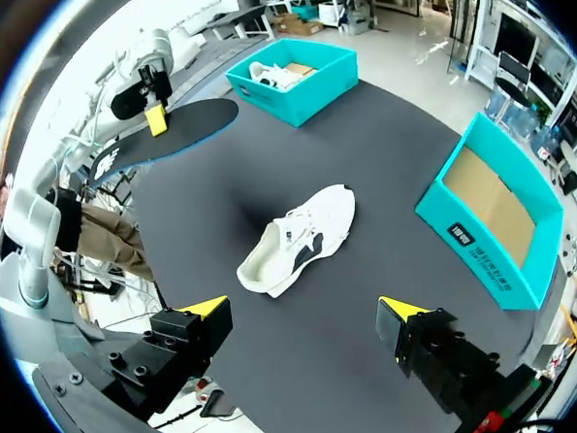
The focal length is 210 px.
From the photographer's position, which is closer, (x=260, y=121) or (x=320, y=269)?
(x=320, y=269)

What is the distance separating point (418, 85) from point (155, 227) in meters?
2.367

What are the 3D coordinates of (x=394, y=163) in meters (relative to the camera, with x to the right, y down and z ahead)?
(0.259, -0.135, 0.445)

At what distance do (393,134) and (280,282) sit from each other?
1.549ft

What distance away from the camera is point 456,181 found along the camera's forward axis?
1.233 ft

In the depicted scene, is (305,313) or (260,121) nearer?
(305,313)

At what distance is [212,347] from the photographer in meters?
0.075

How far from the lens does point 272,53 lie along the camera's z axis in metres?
0.642

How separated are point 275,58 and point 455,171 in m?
0.783

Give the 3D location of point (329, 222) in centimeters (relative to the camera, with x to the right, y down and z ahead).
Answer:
(7.9, 1.2, 39.0)

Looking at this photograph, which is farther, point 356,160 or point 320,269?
point 356,160

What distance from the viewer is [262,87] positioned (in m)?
0.503

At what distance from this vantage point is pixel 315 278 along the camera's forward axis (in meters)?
0.415

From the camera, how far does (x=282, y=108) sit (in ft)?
1.740

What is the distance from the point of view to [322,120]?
1.813 ft

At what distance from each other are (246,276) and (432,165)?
50.5 centimetres

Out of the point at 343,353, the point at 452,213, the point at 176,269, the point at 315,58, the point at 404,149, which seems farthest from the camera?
the point at 315,58

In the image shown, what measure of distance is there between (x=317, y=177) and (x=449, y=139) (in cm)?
41.2

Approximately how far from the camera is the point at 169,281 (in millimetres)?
529

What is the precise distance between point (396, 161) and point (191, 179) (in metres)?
0.628

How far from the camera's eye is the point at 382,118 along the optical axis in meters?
0.499

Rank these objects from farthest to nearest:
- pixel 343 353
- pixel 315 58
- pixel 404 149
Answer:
1. pixel 315 58
2. pixel 404 149
3. pixel 343 353

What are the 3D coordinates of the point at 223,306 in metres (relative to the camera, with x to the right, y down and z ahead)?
(-0.033, 0.044, 0.090)
